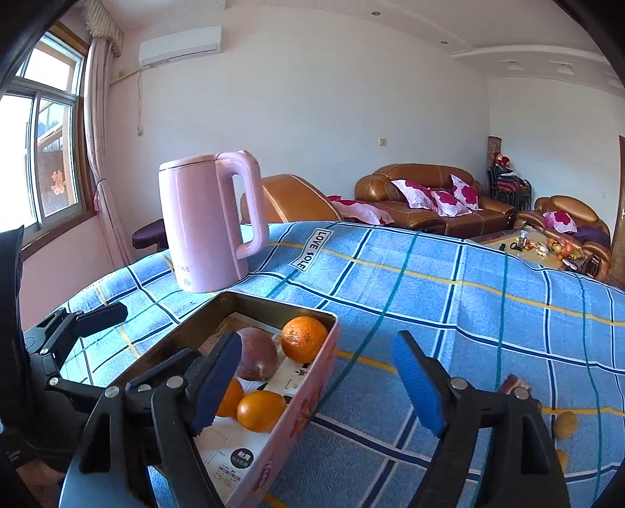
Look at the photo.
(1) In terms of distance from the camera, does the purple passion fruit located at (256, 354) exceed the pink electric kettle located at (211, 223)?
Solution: No.
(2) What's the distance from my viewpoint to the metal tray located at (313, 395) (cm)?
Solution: Roughly 16.8cm.
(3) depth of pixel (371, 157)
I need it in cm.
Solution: Roughly 239.8cm.
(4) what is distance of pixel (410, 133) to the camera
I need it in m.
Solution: Roughly 2.431m.
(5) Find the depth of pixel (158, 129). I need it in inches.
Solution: Roughly 60.6in.
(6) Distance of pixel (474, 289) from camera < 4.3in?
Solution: No.
